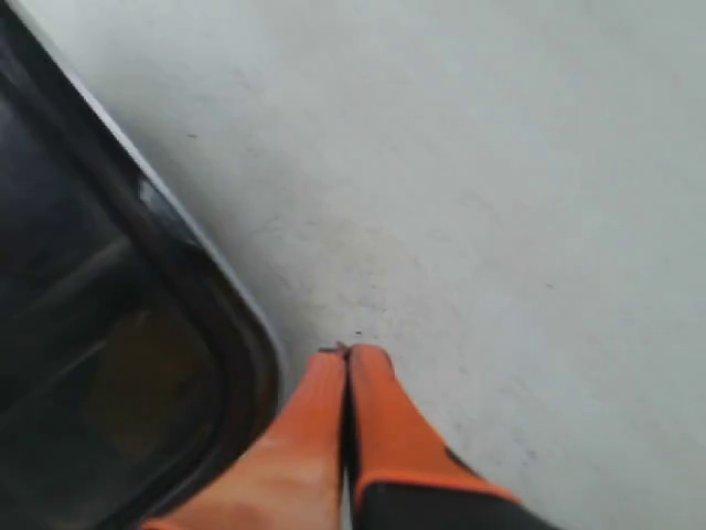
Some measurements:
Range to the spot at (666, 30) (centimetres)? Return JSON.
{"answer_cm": 26.6}

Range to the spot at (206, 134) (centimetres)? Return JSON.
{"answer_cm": 25.1}

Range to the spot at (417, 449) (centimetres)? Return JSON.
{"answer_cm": 7.7}

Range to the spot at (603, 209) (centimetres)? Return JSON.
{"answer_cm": 25.4}

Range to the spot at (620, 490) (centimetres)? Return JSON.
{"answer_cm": 23.9}

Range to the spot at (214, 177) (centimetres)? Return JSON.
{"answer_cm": 24.9}

